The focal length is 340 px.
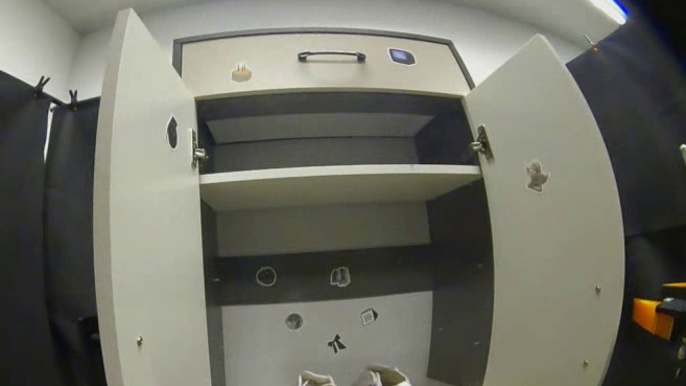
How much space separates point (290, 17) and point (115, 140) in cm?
169.3

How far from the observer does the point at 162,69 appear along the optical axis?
322 mm

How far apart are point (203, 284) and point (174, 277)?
0.367 ft

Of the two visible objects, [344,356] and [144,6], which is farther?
[144,6]

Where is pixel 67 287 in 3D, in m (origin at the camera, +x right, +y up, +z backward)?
(-0.738, -0.269, -0.641)

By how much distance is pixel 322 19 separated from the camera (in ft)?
5.19

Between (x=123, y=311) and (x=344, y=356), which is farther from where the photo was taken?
(x=344, y=356)

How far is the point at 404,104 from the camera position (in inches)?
23.94

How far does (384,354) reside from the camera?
2.156ft

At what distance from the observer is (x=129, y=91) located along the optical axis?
9.19 inches

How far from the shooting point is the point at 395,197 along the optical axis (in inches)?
27.76

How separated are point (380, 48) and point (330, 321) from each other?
0.61 m

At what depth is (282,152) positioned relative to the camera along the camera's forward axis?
28.25 inches

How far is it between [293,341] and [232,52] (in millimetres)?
633

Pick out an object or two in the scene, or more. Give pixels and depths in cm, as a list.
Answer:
- drawer (324,63): 54.1 cm
- grey shoe cabinet (334,184): 55.2 cm

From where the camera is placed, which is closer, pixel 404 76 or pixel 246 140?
pixel 404 76

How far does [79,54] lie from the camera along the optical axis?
126.3 cm

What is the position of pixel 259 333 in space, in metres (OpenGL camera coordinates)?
(-0.157, -0.318, -0.598)
